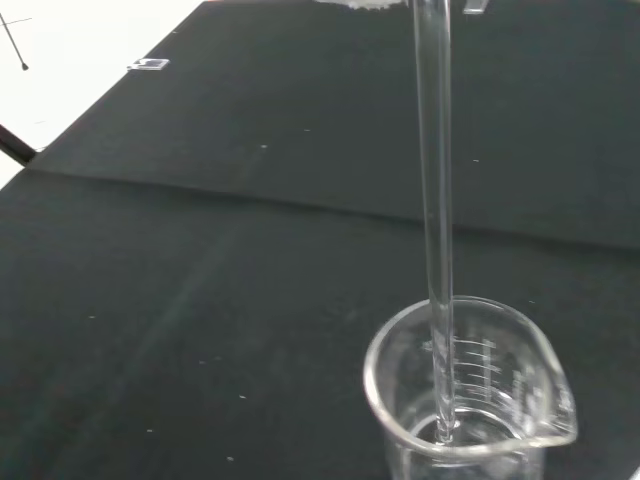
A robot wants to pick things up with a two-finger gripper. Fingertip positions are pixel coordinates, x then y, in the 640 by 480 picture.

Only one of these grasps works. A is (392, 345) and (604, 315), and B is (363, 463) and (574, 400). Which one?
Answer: B

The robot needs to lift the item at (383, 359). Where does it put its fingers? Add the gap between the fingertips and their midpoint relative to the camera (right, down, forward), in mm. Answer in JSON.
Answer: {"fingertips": [[351, 408], [588, 409]], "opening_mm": 90, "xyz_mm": [56, 66, 241]}

